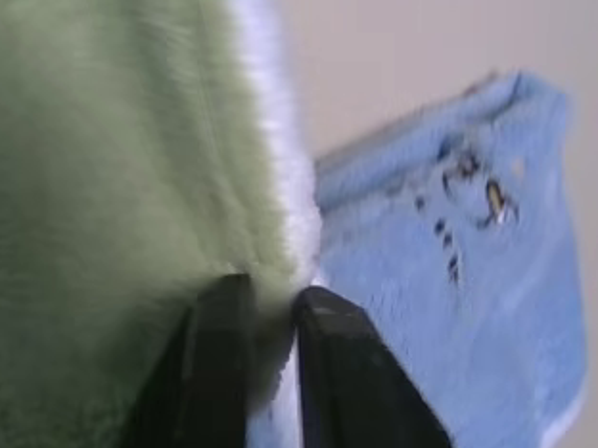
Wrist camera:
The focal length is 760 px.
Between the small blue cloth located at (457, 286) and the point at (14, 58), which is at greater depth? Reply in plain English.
Of the small blue cloth located at (457, 286) and the point at (14, 58), the more distant from the viewpoint is the small blue cloth located at (457, 286).

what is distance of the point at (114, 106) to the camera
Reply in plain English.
The point at (114, 106) appears at a camera distance of 13.5 centimetres.

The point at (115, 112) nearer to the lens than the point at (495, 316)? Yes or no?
yes

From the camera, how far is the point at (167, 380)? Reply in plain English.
From the viewpoint of this photo, the point at (167, 380) is 10.2 centimetres away.

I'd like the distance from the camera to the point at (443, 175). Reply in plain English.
The point at (443, 175) sits 20.9 centimetres from the camera.

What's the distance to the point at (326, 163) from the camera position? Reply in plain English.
The point at (326, 163) lies at roughly 22.1 centimetres from the camera.

